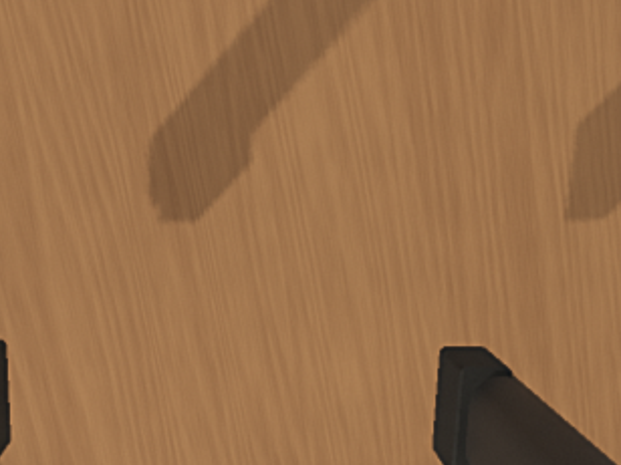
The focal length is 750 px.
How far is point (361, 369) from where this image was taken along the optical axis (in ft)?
0.639

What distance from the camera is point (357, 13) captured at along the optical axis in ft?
0.606

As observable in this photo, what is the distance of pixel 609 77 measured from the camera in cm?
19.4

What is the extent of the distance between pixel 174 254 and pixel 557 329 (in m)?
0.100

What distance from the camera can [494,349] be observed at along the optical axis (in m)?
0.199

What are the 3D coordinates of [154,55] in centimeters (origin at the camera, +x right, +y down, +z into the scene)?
(-3.8, -4.2, 18.0)

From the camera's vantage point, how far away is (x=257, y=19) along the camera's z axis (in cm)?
18.2

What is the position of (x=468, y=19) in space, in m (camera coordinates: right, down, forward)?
(0.037, -0.050, 0.188)

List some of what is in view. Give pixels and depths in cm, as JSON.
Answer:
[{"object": "tray", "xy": [341, 184], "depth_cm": 18.9}]

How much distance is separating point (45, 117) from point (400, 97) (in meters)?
0.086

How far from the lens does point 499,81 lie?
19.1 centimetres

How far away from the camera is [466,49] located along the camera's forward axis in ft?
0.620

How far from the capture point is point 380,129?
0.189m
